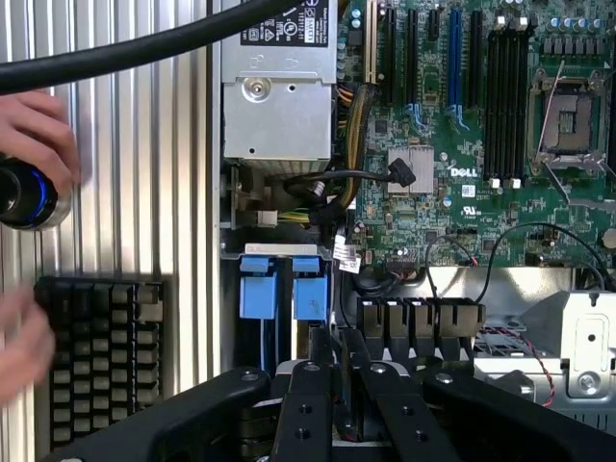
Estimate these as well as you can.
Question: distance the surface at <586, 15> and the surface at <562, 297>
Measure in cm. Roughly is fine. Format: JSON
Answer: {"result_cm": 28}

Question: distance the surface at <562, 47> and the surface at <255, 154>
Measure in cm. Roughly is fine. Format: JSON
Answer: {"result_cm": 34}

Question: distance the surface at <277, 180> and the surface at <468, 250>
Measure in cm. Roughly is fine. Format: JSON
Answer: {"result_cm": 20}

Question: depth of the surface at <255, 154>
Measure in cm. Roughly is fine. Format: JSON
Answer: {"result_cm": 22}

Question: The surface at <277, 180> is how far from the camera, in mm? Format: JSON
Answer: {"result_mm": 365}

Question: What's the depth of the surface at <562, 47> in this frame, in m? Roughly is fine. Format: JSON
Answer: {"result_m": 0.36}

